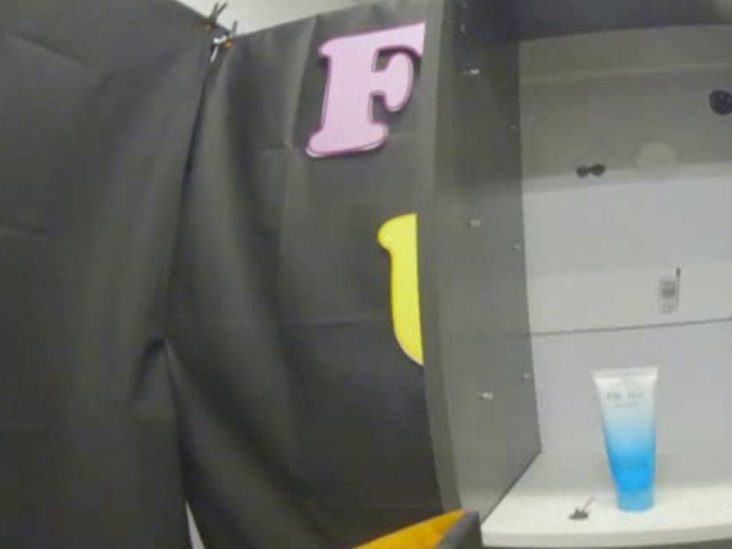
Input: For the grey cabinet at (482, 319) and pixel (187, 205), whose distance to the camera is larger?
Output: pixel (187, 205)
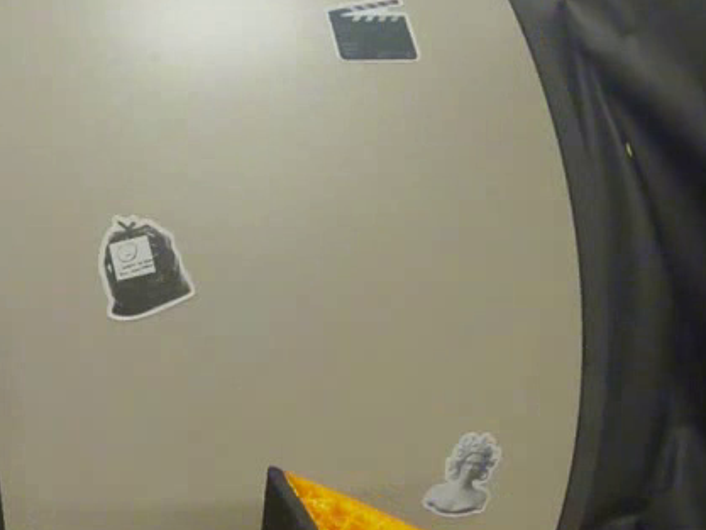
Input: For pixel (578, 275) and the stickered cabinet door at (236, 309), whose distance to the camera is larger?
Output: pixel (578, 275)
